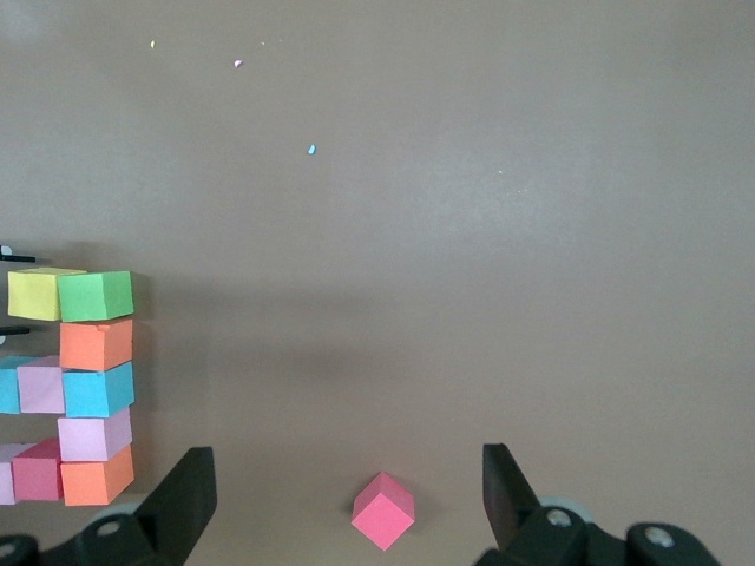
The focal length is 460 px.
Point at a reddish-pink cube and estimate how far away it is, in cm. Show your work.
Position in the image: (38, 482)
Endpoints: (35, 445), (38, 501)
Size in pixels = √((38 - 35)² + (501 - 445)²) = 56 px
True size ≈ 7.3 cm
Distance = focal length × true size / size in pixels = 460 × 7.3 / 56 = 60.0 cm
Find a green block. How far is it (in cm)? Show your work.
Position in the image: (90, 295)
Endpoints: (93, 273), (98, 319)
Size in pixels = √((98 - 93)² + (319 - 273)²) = 46 px
True size ≈ 6.0 cm
Distance = focal length × true size / size in pixels = 460 × 6.0 / 46 = 60.0 cm
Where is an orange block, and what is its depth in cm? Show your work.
Position in the image: (90, 482)
Endpoints: (94, 463), (105, 504)
Size in pixels = √((105 - 94)² + (504 - 463)²) = 42 px
True size ≈ 5.9 cm
Distance = focal length × true size / size in pixels = 460 × 5.9 / 42 = 64.6 cm
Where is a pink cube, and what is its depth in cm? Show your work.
Position in the image: (383, 507)
Endpoints: (362, 532), (405, 489)
Size in pixels = √((405 - 362)² + (532 - 489)²) = 61 px
True size ≈ 8.0 cm
Distance = focal length × true size / size in pixels = 460 × 8.0 / 61 = 60.3 cm
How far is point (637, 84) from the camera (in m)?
0.573
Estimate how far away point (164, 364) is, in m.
0.646
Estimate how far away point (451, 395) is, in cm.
63.0
